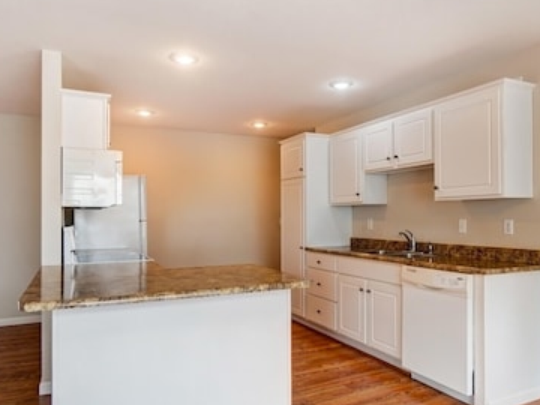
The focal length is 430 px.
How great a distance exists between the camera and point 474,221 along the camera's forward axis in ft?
10.7

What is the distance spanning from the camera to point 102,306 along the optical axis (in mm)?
2027

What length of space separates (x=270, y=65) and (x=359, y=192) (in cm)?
157

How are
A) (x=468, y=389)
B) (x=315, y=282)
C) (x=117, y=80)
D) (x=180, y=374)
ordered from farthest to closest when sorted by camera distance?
(x=315, y=282) → (x=117, y=80) → (x=468, y=389) → (x=180, y=374)

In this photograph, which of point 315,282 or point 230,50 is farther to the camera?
point 315,282

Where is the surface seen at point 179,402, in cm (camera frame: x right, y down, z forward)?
(-46, 102, 216)

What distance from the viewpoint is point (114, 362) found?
2049 mm

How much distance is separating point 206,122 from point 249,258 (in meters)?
1.97

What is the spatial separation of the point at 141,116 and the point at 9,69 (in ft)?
5.19

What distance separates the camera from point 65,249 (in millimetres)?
3526

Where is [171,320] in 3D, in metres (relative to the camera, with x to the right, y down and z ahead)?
(-0.49, 0.60, 2.17)

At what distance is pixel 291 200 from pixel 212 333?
279cm

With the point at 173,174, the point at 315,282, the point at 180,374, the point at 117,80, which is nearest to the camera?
the point at 180,374

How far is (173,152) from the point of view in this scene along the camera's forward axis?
222 inches

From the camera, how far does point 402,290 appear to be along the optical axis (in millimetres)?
3171

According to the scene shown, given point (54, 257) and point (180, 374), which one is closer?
point (180, 374)

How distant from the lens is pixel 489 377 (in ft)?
8.36

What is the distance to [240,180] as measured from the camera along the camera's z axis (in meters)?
5.99

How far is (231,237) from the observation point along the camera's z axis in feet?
19.4

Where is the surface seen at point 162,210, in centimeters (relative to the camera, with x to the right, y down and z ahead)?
(-135, 12, 554)

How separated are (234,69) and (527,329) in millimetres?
2787

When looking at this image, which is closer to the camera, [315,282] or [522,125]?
[522,125]

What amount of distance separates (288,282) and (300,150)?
8.67 feet
